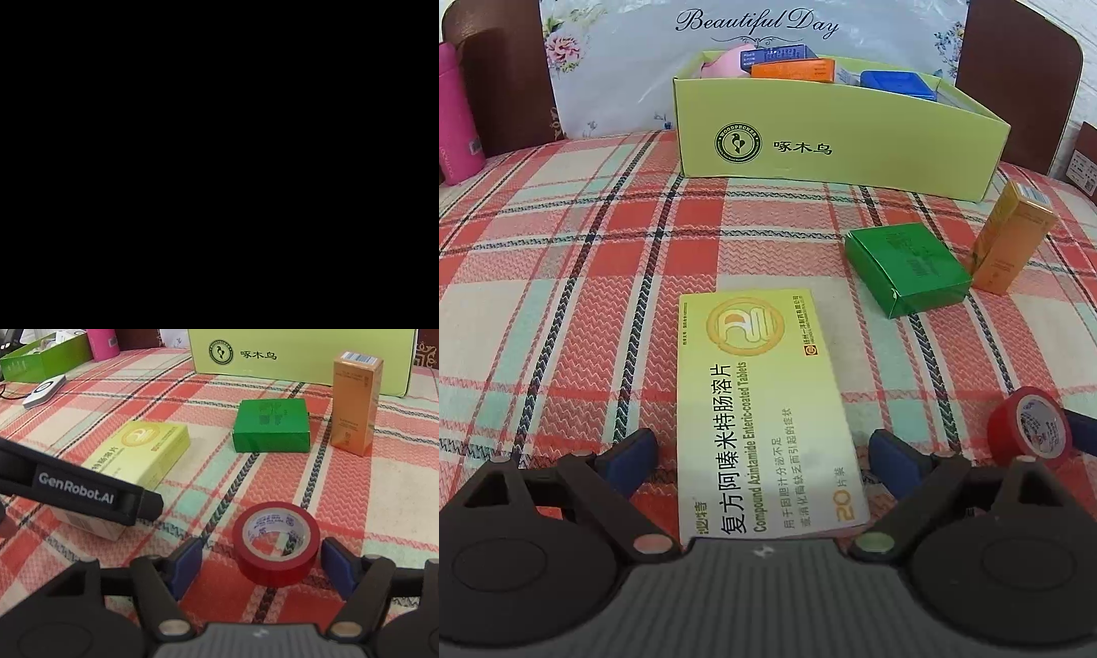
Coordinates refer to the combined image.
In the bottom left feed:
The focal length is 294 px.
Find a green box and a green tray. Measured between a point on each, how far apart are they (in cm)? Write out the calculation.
Green box: at (271, 426), depth: about 22.7 cm
Green tray: at (46, 359), depth: about 44.7 cm
Gap across the image: about 48.4 cm
Depth gap = 44.7 - 22.7 = 22.0 cm
Straight-line distance = sqrt(gap across the image^2 + depth gap^2) = sqrt(48.4^2 + 22.0^2) = 53.2 cm
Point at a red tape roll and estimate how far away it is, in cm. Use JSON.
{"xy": [275, 542], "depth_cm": 15.2}
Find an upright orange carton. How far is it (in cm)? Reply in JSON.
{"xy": [356, 402], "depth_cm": 19.7}
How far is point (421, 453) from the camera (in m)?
0.224
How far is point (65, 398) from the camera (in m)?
0.371
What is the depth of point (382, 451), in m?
0.230
